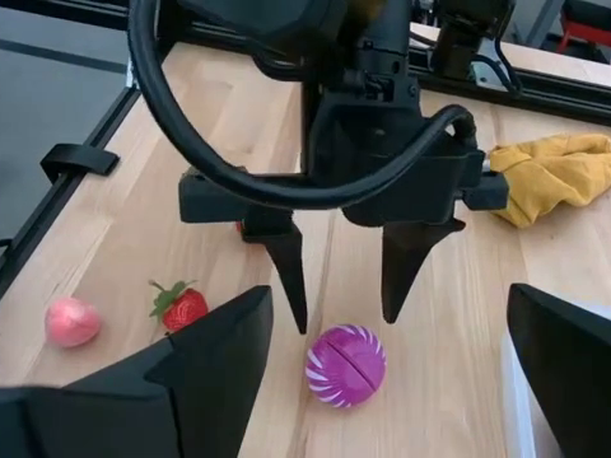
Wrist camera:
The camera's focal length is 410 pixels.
(1) For alignment with the small red strawberry near (182, 307), what lateral step should the arm take? Answer in millimetres.
Solution: 126 millimetres left
(2) For alignment with the purple fruit, what lateral step should the arm take? Answer in millimetres.
Solution: 13 millimetres left
(3) In the direction the gripper is pointing, how far off is the small red strawberry near (182, 307)? Answer in millimetres.
Solution: approx. 152 millimetres
